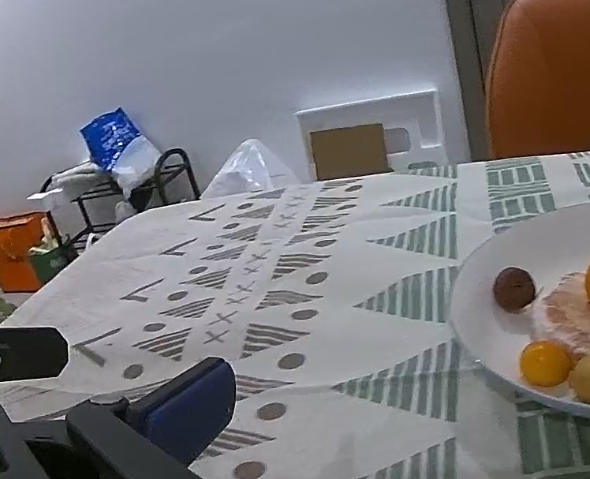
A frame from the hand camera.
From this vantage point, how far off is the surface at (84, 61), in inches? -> 84.8 in
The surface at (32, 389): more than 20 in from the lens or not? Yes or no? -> no
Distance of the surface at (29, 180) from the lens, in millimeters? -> 2511 mm
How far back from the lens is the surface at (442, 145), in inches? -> 71.1 in
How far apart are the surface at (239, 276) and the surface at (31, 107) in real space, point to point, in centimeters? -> 222.4 cm
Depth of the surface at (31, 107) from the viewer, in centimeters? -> 233.9 cm
